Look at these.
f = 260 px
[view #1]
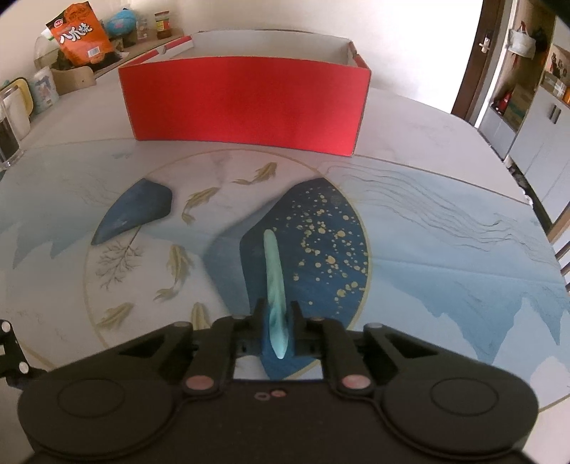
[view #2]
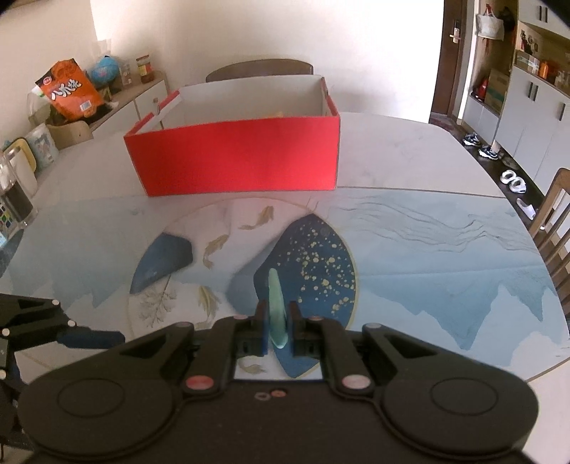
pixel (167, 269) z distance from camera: 27.5 centimetres
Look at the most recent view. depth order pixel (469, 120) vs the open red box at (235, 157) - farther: pixel (469, 120)
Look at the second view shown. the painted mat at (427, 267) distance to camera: 25.5 centimetres
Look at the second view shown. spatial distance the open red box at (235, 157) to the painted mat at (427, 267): 25.8 centimetres
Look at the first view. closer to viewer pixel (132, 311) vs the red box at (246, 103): pixel (132, 311)
